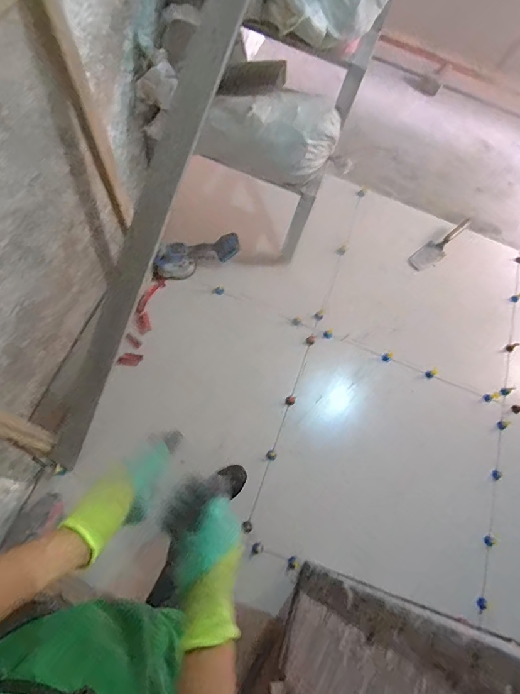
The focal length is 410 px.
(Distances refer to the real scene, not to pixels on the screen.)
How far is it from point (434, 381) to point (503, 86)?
169.7 cm

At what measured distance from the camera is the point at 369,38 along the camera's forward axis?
3.595ft

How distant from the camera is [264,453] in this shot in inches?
53.07

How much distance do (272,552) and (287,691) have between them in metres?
0.32

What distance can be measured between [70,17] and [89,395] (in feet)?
2.75

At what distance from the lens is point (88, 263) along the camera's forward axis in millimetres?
1252

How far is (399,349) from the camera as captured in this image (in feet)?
5.02

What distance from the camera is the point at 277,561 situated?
48.44 inches

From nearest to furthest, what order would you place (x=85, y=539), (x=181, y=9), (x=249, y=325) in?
(x=85, y=539) → (x=181, y=9) → (x=249, y=325)

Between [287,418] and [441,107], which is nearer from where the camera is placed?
[287,418]

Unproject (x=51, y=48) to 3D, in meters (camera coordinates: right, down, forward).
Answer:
(-0.403, -0.576, 0.791)

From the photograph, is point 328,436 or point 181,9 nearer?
point 181,9

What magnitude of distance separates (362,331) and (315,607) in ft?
3.00

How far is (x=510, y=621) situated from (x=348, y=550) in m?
0.69

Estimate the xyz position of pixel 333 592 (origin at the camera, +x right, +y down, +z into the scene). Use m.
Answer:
(0.173, 0.575, 0.961)

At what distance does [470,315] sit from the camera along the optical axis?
1.63m

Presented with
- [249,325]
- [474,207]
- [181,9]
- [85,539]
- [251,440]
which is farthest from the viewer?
[474,207]

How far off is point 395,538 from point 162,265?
1212 mm

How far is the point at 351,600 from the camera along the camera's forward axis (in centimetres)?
87.0

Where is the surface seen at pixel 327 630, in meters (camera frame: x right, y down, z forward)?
(0.150, 0.630, 0.913)

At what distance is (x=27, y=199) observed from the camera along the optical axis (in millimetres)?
890

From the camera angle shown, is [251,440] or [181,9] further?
[251,440]

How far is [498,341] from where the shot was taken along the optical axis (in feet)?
5.21
